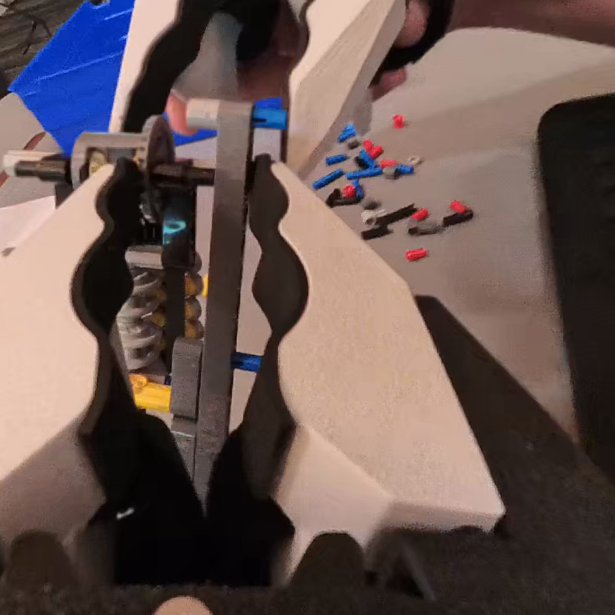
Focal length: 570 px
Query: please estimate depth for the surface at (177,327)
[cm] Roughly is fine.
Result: 16 centimetres.
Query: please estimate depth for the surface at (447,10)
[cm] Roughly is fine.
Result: 20 centimetres.
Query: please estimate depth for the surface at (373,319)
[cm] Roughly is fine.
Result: 10 centimetres.
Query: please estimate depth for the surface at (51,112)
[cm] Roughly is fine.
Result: 46 centimetres.
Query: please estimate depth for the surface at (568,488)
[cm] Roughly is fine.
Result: 8 centimetres.
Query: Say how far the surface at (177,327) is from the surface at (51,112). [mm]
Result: 409 millimetres.
